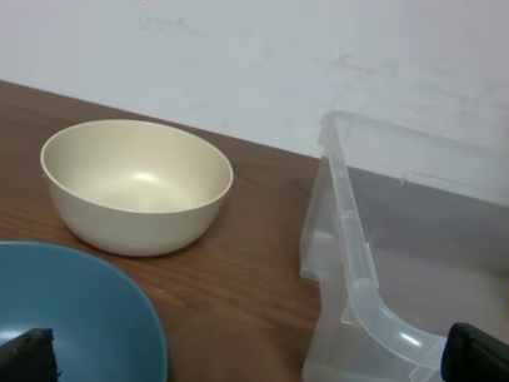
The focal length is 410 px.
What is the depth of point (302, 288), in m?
0.365
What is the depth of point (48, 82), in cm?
59.8
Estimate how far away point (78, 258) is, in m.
0.267
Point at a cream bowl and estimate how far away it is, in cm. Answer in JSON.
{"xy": [140, 178], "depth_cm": 43.9}
